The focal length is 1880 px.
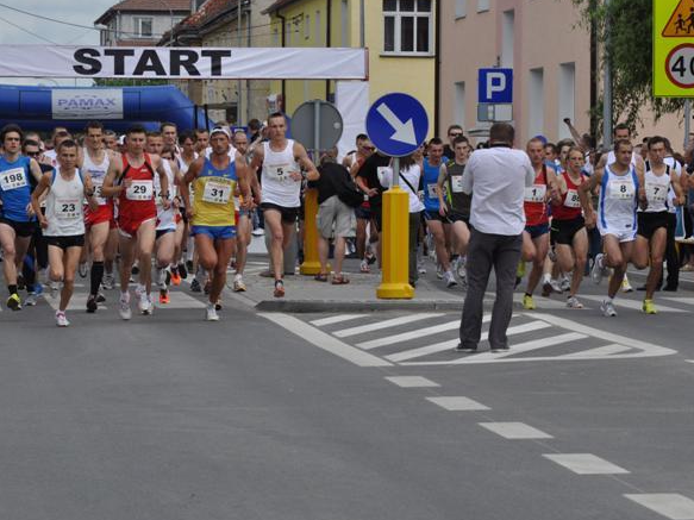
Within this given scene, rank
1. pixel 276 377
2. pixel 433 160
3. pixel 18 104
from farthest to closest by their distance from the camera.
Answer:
1. pixel 18 104
2. pixel 433 160
3. pixel 276 377

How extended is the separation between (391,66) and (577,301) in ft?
149

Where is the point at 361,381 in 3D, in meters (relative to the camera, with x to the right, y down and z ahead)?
(0.10, 0.84, 13.09)

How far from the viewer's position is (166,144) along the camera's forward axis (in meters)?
22.6

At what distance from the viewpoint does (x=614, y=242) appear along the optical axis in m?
18.9

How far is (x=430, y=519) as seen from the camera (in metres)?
7.53

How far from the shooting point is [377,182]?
24.5 meters

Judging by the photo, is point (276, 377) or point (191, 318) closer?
point (276, 377)

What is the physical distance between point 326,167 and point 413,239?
1.70 metres

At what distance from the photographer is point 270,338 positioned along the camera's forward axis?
16388 mm

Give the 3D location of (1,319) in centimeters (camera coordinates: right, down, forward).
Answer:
(-337, 58, 1847)

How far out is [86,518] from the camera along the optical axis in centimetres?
761

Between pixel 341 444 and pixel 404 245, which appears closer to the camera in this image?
pixel 341 444

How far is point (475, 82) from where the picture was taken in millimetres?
49895

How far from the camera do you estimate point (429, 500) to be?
26.3ft

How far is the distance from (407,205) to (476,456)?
35.9 ft

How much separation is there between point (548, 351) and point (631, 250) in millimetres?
4107

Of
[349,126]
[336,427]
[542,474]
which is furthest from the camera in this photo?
[349,126]

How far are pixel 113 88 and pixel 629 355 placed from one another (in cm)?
3037

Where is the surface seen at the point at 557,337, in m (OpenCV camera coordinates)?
(1.86, 0.68, 16.55)

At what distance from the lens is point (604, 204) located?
62.3 feet

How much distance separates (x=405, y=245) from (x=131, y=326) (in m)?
3.75

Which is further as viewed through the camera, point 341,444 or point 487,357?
point 487,357
